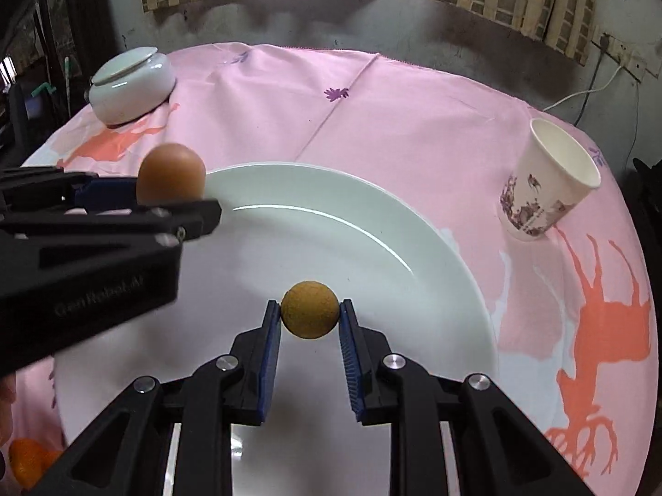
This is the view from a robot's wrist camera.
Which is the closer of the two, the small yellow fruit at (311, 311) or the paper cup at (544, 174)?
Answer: The closer one is the small yellow fruit.
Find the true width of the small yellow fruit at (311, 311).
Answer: It measures about 23 mm.
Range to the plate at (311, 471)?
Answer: Close to 109 mm.
